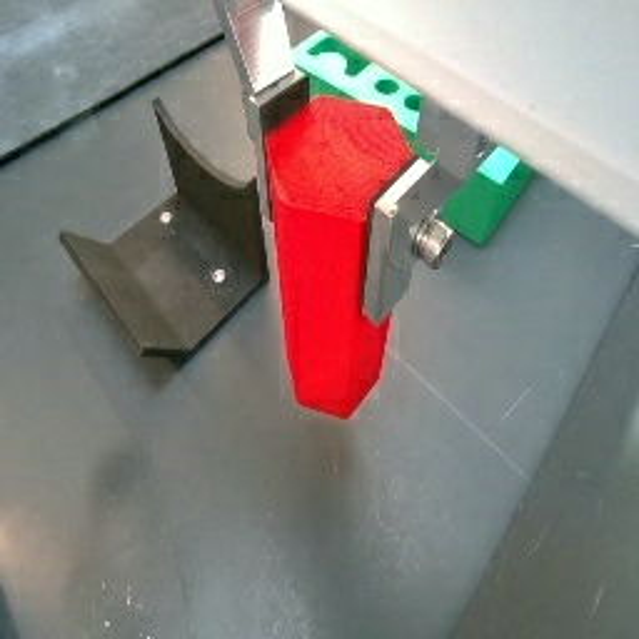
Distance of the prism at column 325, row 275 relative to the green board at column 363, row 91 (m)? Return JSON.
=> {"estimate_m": 0.262}
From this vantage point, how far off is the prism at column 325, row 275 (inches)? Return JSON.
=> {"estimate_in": 5.1}
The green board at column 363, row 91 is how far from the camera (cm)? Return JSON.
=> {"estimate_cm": 34.7}
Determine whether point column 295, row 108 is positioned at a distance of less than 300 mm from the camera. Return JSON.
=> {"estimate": true}
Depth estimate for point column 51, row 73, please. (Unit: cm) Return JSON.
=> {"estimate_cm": 41.8}
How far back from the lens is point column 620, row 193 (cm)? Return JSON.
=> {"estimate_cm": 6.1}
